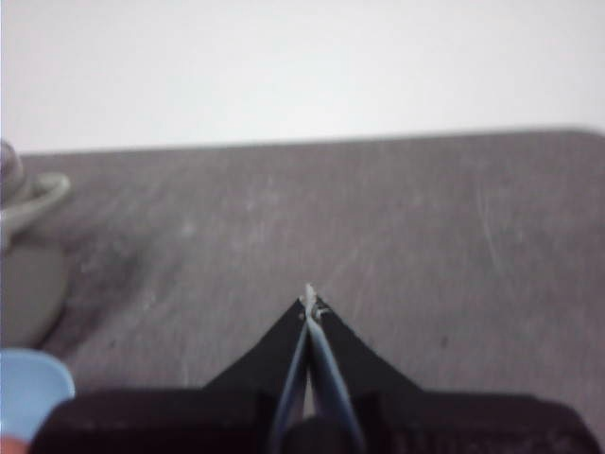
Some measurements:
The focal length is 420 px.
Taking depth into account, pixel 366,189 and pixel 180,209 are 0.241 m apart.
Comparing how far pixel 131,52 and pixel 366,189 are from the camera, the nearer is pixel 366,189.
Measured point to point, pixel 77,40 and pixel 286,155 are 0.392 m apart.
